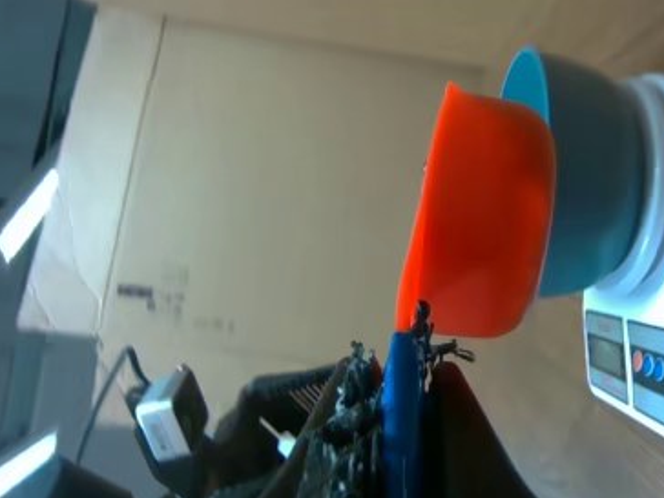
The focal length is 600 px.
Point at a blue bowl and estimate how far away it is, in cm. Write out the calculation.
Location: (588, 110)
Edges: (561, 60), (603, 274)
Size in pixels = √((603 - 561)² + (274 - 60)²) = 218 px
Real size ≈ 12.7 cm
Depth = focal length · real size / size in pixels = 600 · 12.7 / 218 = 35.0 cm
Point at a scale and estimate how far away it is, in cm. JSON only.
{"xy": [648, 309], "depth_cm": 35.2}
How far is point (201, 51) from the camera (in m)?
1.165
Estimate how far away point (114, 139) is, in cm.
115.7
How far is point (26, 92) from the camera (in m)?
3.181
